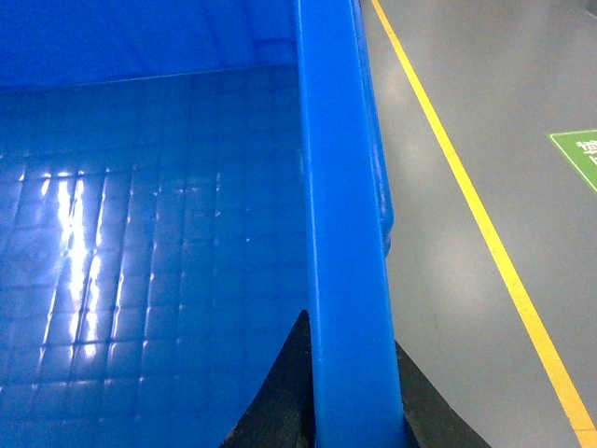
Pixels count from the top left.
Q1. What's the camera-distance offset of the surface at x=76, y=229 beyond the surface at x=385, y=421?
A1. Depth difference is 7.8 inches.

Q2. What depth does the camera see the surface at x=76, y=100 at?
A2. Somewhere near 11.8 inches.

Q3. Which sits closer to the camera, the surface at x=540, y=413 or the surface at x=95, y=120, in this frame?
A3. Pretty sure it's the surface at x=95, y=120.

